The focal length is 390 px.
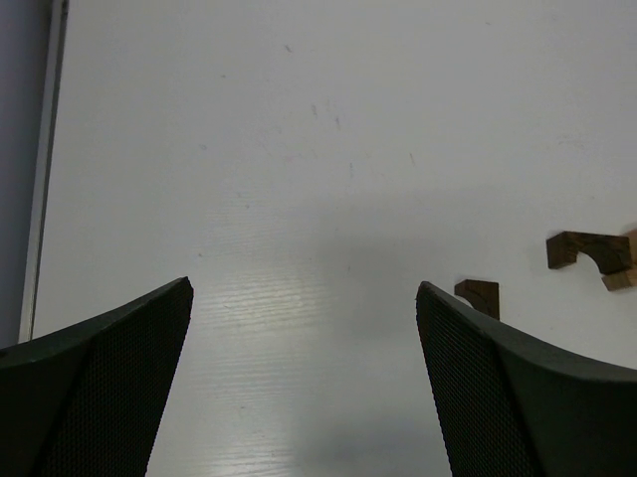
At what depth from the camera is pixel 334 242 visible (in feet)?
1.23

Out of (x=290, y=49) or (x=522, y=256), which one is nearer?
(x=522, y=256)

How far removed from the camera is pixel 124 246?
1.221 ft

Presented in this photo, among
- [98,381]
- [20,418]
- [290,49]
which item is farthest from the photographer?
[290,49]

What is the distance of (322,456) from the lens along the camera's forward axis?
0.32 m

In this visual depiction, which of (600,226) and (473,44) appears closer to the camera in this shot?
(600,226)

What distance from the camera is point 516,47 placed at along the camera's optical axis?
1.465 feet

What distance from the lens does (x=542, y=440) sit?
2.55 inches

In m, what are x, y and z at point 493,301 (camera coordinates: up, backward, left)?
(-0.053, -0.338, -0.154)

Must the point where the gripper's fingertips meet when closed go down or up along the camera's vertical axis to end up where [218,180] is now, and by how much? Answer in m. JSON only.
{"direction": "up", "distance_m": 0.079}

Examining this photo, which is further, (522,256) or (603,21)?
(603,21)

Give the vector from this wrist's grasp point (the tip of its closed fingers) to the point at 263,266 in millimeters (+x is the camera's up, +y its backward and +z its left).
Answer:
(-7, -219, 45)

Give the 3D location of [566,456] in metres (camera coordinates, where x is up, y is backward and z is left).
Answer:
(-0.035, -0.062, -0.040)

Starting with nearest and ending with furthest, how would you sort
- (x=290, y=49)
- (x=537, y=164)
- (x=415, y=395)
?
(x=415, y=395) → (x=537, y=164) → (x=290, y=49)

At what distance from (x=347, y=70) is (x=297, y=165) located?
131 millimetres

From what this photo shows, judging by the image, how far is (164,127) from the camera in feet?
1.35

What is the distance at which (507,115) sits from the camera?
1.375 ft

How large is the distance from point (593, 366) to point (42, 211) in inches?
18.00

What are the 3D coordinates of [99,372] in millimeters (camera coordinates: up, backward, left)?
(-30, -89, 50)

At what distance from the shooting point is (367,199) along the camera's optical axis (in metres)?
0.39

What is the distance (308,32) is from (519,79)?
9.66 inches

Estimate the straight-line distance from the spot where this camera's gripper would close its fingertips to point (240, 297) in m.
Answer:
0.22

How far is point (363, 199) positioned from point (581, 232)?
20.1 centimetres

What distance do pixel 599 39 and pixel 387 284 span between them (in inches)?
15.45

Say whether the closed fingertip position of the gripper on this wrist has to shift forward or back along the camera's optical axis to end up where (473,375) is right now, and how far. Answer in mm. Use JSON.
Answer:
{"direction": "back", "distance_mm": 57}

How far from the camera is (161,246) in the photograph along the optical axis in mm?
372

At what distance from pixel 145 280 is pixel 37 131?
223 mm
